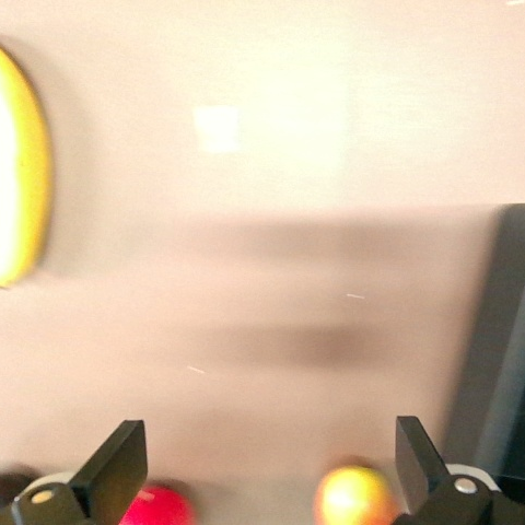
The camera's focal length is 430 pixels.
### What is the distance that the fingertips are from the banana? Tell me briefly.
The fingertips are 288 mm from the banana.

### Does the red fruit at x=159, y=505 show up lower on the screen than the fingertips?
Yes.

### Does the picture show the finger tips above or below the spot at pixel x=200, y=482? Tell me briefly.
In the picture, the finger tips are above the spot at pixel x=200, y=482.

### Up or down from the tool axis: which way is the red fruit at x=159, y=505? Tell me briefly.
Shift down.

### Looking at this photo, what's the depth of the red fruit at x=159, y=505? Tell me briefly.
The depth is 346 mm.

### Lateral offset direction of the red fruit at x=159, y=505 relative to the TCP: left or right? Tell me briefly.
Pretty sure it's left.

